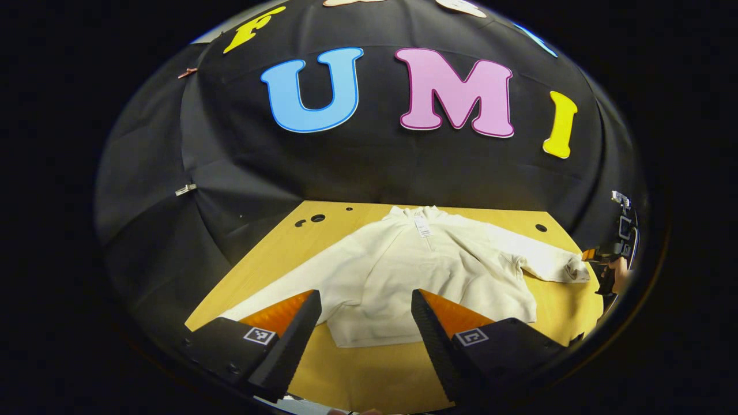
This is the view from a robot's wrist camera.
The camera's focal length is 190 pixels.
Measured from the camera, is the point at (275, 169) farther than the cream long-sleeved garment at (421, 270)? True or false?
True.
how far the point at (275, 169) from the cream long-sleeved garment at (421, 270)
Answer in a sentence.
The distance separating the point at (275, 169) and the cream long-sleeved garment at (421, 270) is roughly 0.662 m.
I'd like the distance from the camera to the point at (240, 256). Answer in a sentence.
The point at (240, 256) is at a depth of 0.702 m.
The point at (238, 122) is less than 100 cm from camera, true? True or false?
True.
